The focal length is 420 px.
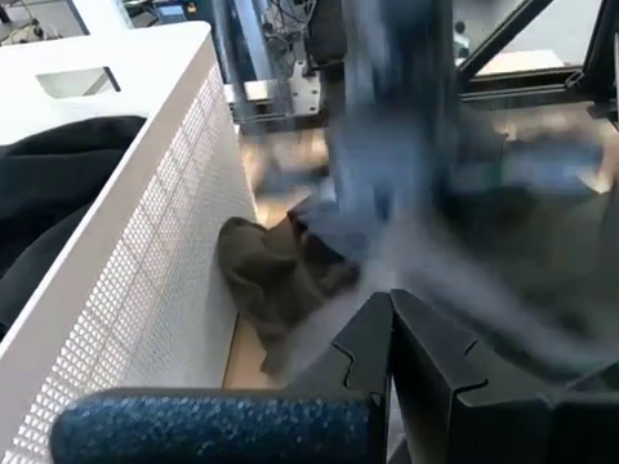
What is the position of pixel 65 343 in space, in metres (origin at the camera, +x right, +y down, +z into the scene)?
(-0.100, 0.046, 0.181)

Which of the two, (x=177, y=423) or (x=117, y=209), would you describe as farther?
(x=117, y=209)

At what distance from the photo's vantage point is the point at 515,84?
0.657 m

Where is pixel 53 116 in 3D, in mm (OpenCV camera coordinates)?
(-260, -118, 454)

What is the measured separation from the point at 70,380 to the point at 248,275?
189 millimetres

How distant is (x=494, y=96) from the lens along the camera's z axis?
64.2cm

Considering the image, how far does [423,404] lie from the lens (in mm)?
77

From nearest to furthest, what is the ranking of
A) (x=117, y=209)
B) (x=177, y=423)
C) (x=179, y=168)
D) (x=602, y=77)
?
1. (x=177, y=423)
2. (x=117, y=209)
3. (x=179, y=168)
4. (x=602, y=77)

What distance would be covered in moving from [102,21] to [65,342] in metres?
2.765

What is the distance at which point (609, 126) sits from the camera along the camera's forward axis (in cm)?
54.8

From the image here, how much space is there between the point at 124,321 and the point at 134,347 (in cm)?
1.8

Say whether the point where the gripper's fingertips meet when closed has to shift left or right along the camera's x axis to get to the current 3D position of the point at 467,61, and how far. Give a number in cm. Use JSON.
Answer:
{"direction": "right", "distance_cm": 23.4}

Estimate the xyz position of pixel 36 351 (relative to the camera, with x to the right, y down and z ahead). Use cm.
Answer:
(-10.2, 4.5, 16.7)

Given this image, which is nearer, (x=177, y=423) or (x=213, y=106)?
(x=177, y=423)

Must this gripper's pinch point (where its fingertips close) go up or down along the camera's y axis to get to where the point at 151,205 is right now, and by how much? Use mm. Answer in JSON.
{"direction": "up", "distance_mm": 36}

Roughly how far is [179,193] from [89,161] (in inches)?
3.43

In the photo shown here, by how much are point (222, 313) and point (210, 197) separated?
10.0cm

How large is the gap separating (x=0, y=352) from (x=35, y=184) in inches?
8.17

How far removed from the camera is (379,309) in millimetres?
89

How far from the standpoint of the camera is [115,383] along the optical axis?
216 mm

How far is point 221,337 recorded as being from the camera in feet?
1.190

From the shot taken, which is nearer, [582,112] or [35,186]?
[35,186]

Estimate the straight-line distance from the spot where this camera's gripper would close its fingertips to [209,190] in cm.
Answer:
26.8

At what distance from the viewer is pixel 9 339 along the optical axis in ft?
0.513

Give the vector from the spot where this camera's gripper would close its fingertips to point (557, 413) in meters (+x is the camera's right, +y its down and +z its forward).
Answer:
(0.000, -0.004, -0.073)

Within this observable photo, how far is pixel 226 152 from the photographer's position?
394 mm

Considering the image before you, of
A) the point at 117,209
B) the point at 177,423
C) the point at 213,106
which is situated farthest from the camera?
the point at 213,106
